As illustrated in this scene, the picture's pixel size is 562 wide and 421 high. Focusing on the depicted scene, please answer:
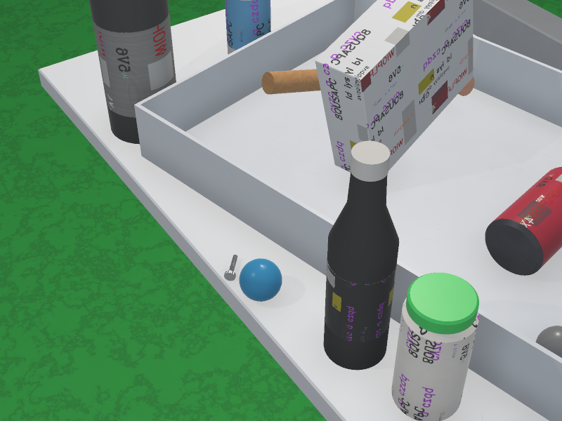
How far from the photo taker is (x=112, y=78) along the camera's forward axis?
3.263ft

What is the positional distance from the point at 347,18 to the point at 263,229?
43.1cm

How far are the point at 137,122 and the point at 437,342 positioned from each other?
0.487 m

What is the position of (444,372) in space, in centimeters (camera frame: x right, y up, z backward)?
(13.3, -13.2, -69.0)

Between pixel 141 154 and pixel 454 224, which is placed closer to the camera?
pixel 454 224

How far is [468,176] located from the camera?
3.258 feet

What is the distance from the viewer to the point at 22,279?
2130 mm

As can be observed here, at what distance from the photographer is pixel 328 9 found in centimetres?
116.7

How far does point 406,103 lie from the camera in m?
0.926

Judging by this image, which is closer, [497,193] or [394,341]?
[394,341]

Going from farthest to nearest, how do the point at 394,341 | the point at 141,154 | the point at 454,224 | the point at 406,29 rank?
1. the point at 141,154
2. the point at 454,224
3. the point at 406,29
4. the point at 394,341

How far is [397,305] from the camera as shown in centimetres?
81.6

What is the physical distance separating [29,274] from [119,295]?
0.813ft

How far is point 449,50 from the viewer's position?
95.2 centimetres

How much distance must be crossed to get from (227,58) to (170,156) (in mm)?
161

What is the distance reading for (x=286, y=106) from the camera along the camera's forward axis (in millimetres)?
1103

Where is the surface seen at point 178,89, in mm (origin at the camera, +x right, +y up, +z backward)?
(-123, 145, -1018)

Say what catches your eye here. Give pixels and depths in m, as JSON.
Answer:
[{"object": "jar", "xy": [435, 346], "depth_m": 0.670}, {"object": "ball", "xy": [260, 280], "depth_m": 0.823}]
